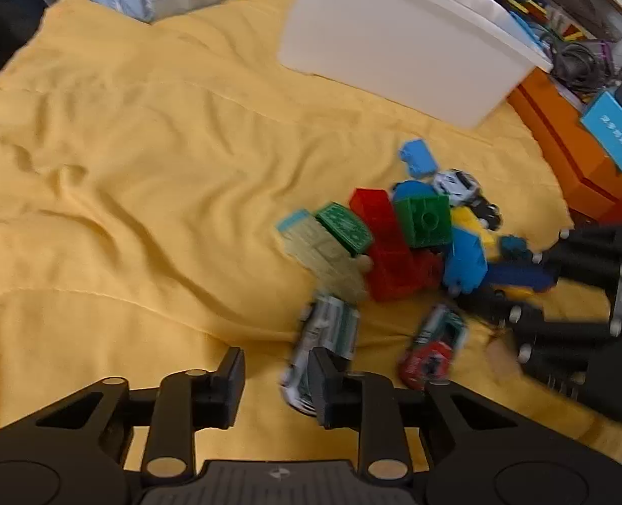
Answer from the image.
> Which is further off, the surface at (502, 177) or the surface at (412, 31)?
the surface at (502, 177)
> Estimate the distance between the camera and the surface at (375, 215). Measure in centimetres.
roughly 23.8 centimetres
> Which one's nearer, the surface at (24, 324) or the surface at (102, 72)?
the surface at (24, 324)
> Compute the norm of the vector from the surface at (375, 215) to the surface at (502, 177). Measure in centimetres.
roughly 22.4 centimetres
